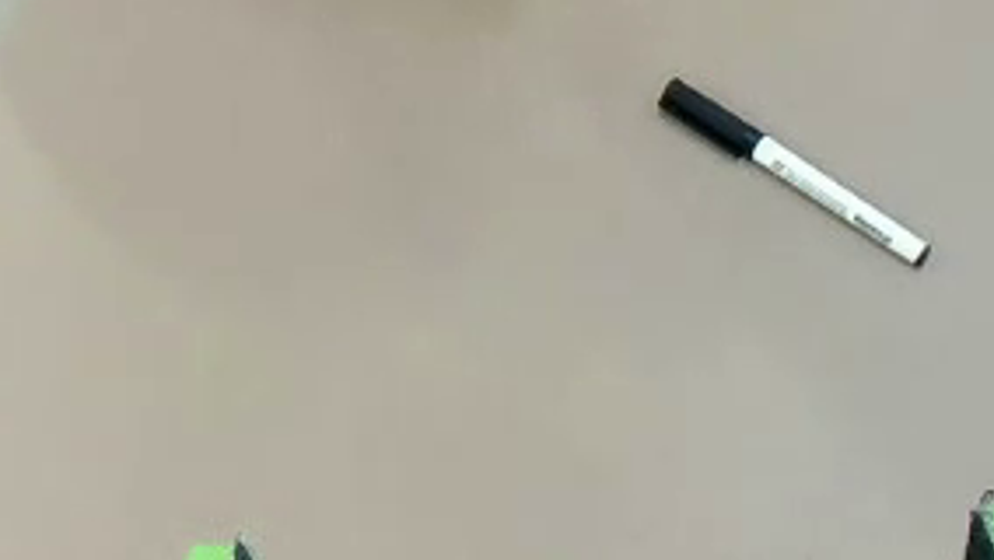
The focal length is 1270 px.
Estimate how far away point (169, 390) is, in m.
0.554
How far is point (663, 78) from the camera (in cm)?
57.6
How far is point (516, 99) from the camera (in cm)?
58.3
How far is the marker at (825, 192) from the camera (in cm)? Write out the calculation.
True size: about 13.4 cm
Endpoints: (666, 92), (924, 254)
Size in pixels = sqrt((924 - 666)^2 + (254 - 92)^2) = 305 px
Distance from the camera = focal length * true size / size in pixels = 1270 * 13.4 / 305 = 55.8 cm
